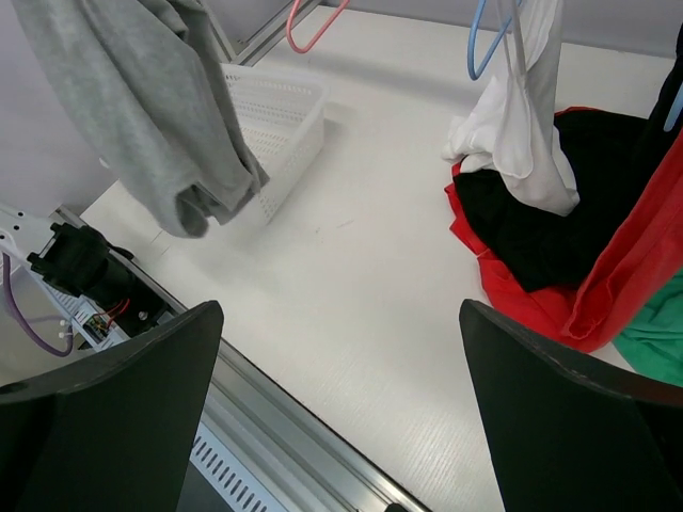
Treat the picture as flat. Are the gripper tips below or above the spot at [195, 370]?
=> In the picture, the gripper tips are above the spot at [195, 370].
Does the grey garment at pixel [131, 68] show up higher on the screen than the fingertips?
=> Yes.
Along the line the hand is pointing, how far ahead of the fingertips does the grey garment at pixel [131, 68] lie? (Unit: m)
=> About 0.268 m, forward only.
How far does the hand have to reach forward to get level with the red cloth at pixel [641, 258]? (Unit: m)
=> That'd be 0.117 m.
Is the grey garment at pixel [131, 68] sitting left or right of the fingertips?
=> The grey garment at pixel [131, 68]? left.
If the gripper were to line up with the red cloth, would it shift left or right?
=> The red cloth? right.
